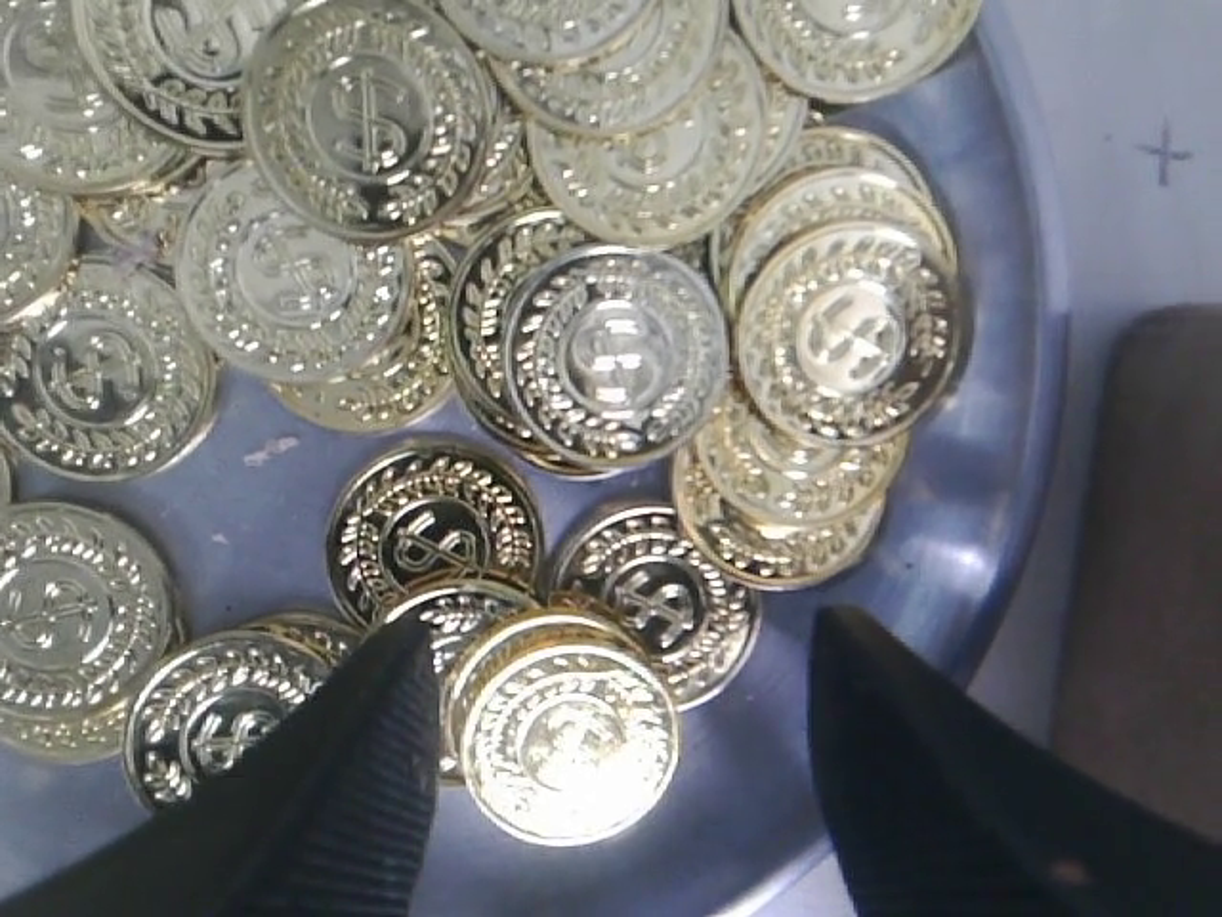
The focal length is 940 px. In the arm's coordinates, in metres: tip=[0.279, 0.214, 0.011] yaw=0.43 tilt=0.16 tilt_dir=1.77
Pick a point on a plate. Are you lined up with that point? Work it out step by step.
Plate: pixel (736, 831)
Going straight down, the gripper lands at: (608, 600)
Error right in the picture ≈ 0.020 m
Error up in the picture ≈ -0.036 m
Picture right, in the arm's axes = (cos(yaw), sin(yaw)) = (cos(0.43), sin(0.43)) = (0.909, 0.417)
Picture up, in the arm's axes = (-sin(yaw), cos(yaw)) = (-0.417, 0.909)
Move = error right × picture right + error up × picture up = 0.020 × (0.909, 0.417) + (-0.036) × (-0.417, 0.909) = (0.033, -0.024) m
New position = tip + move = (0.279, 0.214) + (0.033, -0.024) = (0.312, 0.190) m
Distance to move = √(0.033² + (-0.024)²) = 0.041 m
Lined up (within 0.02 m)? 0.041 ≥ 0.02, so no
